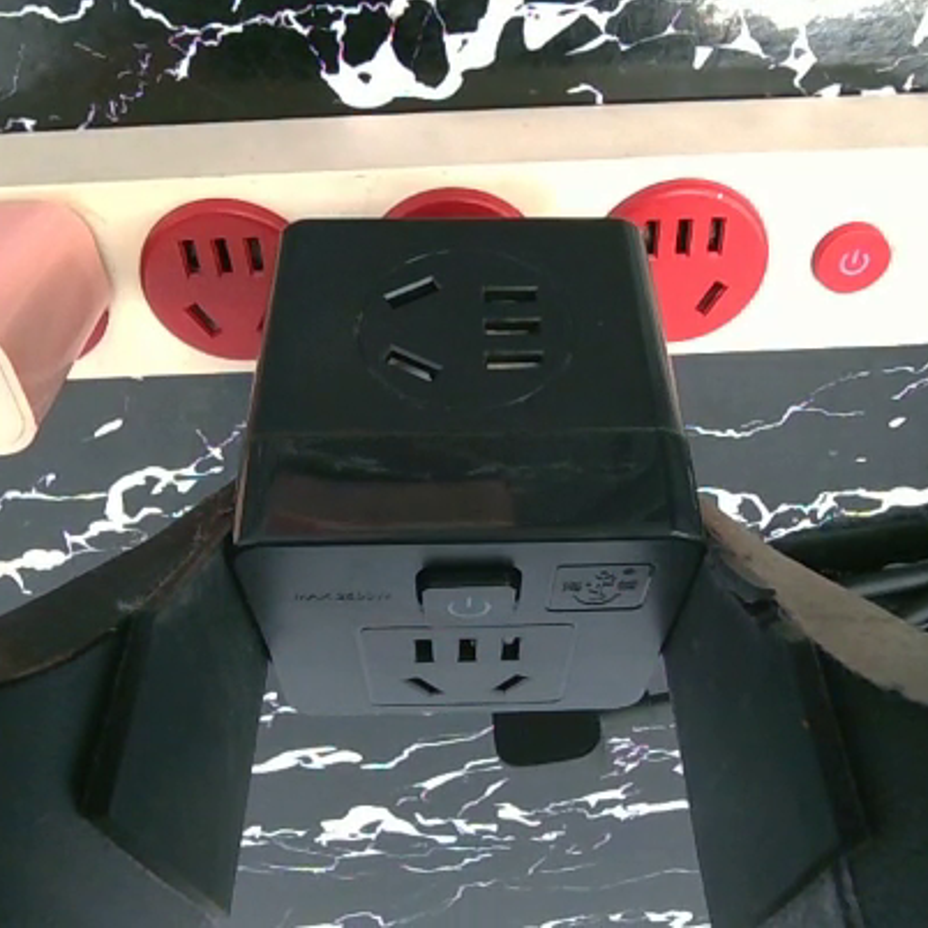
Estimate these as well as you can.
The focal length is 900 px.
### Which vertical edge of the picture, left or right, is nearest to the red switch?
Right.

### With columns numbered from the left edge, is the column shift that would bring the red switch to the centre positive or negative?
Negative.

